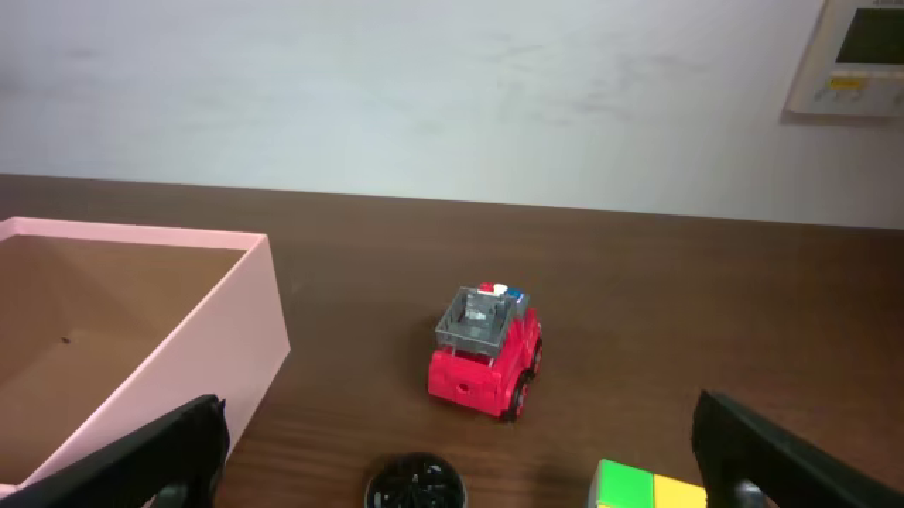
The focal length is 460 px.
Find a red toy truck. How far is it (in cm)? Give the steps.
Location: (485, 364)
Edge pixels: (467, 405), (508, 288)
Size in pixels = sqrt((508 - 467)^2 + (405 - 288)^2) = 124 px
True size ≈ 8.0 cm
Depth = focal length * true size / size in pixels = 460 * 8.0 / 124 = 29.7 cm
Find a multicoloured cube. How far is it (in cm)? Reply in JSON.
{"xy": [629, 487], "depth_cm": 20.7}
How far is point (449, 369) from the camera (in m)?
0.277
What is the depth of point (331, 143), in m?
0.605
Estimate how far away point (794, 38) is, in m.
0.488
